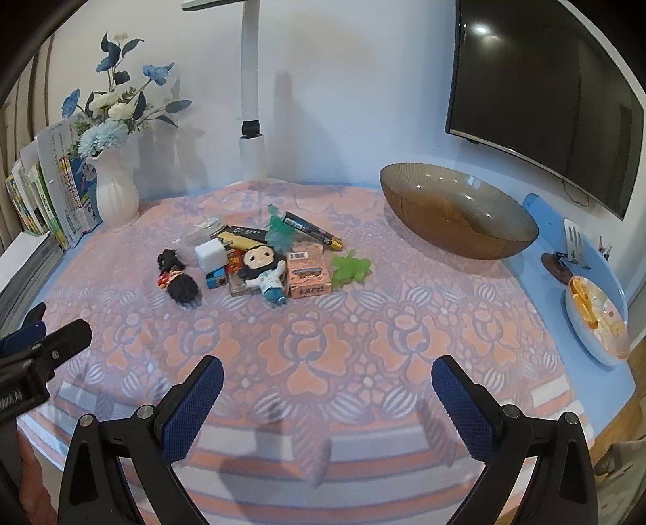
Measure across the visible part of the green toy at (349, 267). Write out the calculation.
True span ≈ 4.1 cm
Edge pixels: (334, 271), (371, 263)
Apparent span = √((371 - 334)² + (271 - 263)²) = 38 px
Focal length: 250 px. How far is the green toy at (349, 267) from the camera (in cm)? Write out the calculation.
Depth = focal length · true span / apparent span = 250 · 4.1 / 38 = 27.0 cm
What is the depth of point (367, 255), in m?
0.31
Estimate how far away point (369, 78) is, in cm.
35.7
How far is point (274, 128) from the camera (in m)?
0.43
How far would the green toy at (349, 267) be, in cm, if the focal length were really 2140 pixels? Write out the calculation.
Depth = focal length · true span / apparent span = 2140 · 4.1 / 38 = 230.9 cm
